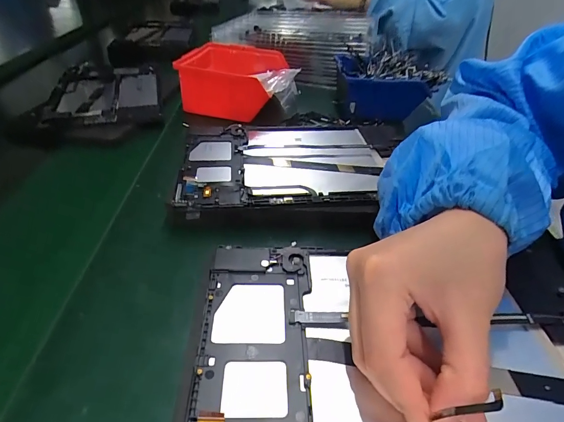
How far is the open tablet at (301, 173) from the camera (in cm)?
36.0
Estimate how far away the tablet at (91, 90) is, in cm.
52.0
